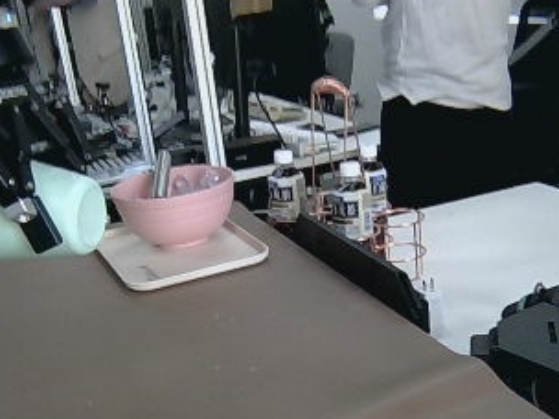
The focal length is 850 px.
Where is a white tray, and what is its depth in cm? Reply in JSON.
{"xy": [146, 267], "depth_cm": 127.8}
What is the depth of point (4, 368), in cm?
101.2
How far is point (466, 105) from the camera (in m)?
2.171
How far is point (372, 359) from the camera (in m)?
0.928
